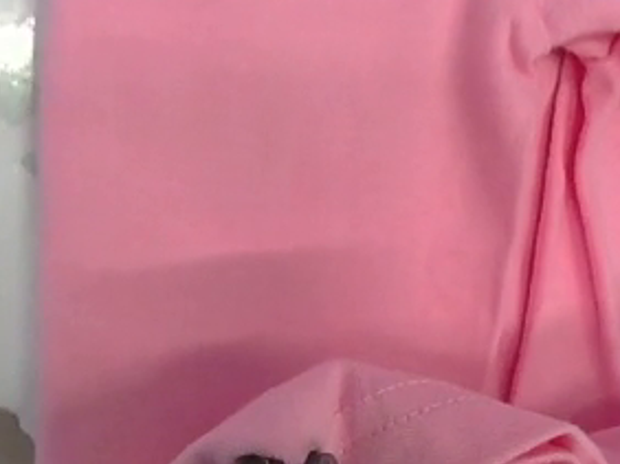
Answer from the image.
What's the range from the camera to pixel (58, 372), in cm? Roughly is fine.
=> 18 cm.
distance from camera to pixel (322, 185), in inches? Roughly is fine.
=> 8 in.
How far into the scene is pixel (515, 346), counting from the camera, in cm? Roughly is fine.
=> 22 cm.
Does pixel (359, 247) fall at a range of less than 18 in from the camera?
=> Yes.
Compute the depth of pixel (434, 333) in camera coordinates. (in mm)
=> 210 mm.
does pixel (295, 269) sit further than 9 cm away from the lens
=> Yes.
